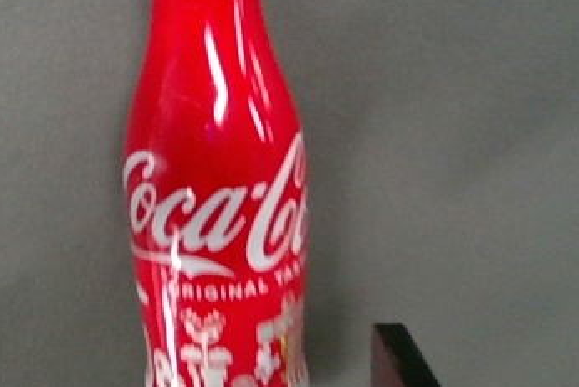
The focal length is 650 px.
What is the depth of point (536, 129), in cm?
20.8
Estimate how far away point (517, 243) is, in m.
0.218
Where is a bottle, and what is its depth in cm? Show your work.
Pixel: (216, 168)
Endpoints: (127, 192), (305, 186)
Apparent size = √((305 - 127)² + (192 - 186)²) = 178 px
Actual size ≈ 4.5 cm
Distance = focal length · actual size / apparent size = 650 · 4.5 / 178 = 16.4 cm
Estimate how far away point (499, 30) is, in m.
0.200
